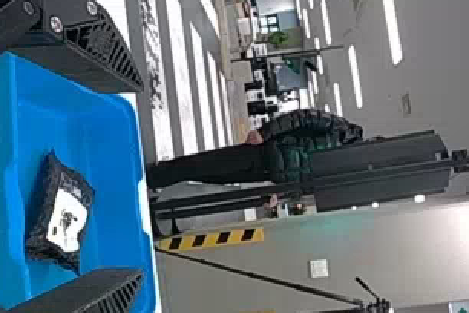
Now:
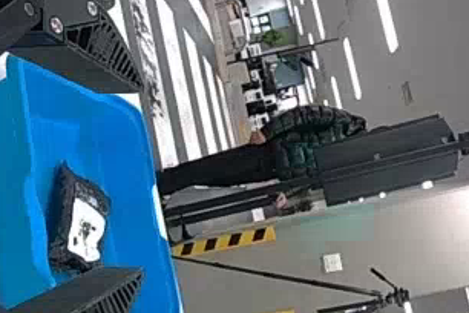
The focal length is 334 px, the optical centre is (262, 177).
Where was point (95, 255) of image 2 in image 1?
[74, 246]
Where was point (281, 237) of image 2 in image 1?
[269, 238]
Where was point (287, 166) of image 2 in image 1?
[281, 169]
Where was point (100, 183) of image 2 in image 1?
[85, 174]
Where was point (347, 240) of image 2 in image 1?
[335, 246]
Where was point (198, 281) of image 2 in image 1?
[184, 276]
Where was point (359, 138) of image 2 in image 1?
[355, 147]
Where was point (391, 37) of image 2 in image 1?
[396, 49]
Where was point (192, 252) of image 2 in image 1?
[179, 247]
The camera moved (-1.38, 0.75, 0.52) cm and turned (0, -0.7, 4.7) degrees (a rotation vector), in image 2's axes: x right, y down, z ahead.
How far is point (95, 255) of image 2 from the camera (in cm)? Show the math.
Match in image 1: (74, 246)
Lens distortion: small
With the camera's turn undone = (74, 246) rotated by (0, 0.7, -4.7) degrees = (86, 260)
Parallax in x = 86 − 95 = -9 px, too small to triangulate
Depth ≈ 38.9 cm
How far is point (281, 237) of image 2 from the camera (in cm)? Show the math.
Match in image 1: (269, 238)
Lens distortion: small
With the camera's turn undone = (269, 238) rotated by (0, 0.7, -4.7) degrees = (278, 237)
Parallax in x = 278 − 281 = -3 px, too small to triangulate
Depth ≈ 249.7 cm
